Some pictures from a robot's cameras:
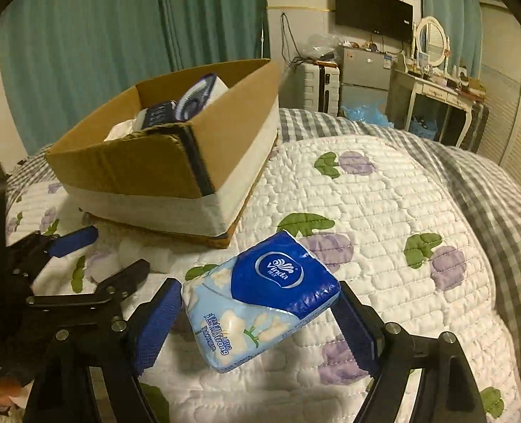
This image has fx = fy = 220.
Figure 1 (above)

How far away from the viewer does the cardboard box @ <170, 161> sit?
10.9 centimeters
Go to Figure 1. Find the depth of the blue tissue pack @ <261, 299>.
9.3 centimeters
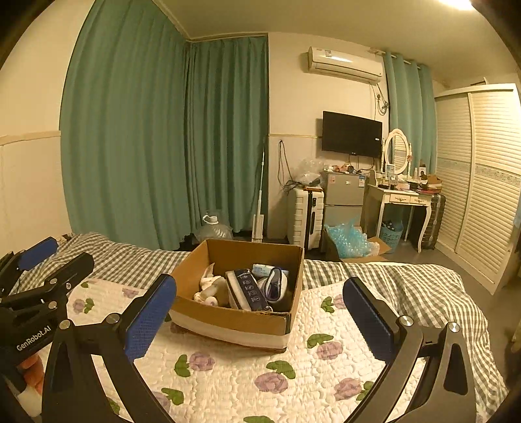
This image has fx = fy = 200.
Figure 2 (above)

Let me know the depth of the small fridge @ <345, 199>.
168.5 centimeters
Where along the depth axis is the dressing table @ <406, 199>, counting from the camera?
156.8 centimeters
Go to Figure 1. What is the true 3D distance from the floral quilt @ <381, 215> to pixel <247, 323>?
14.9 centimeters
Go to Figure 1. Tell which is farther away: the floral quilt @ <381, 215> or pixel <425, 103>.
pixel <425, 103>
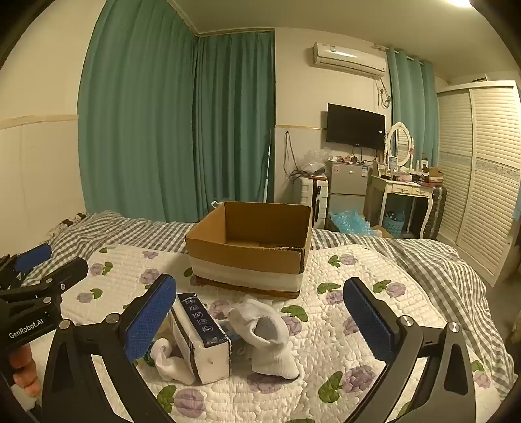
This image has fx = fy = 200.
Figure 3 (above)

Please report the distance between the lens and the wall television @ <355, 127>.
177.7 centimeters
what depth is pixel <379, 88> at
162.2 centimeters
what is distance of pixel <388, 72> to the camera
151.8 centimeters
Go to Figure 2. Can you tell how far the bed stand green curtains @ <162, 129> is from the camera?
144.7 centimeters
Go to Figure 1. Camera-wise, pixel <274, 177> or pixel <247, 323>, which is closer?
pixel <247, 323>
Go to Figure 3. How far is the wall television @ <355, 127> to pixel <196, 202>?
193.1 centimeters
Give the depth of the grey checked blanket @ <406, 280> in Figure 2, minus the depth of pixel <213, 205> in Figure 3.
-124.7 centimeters
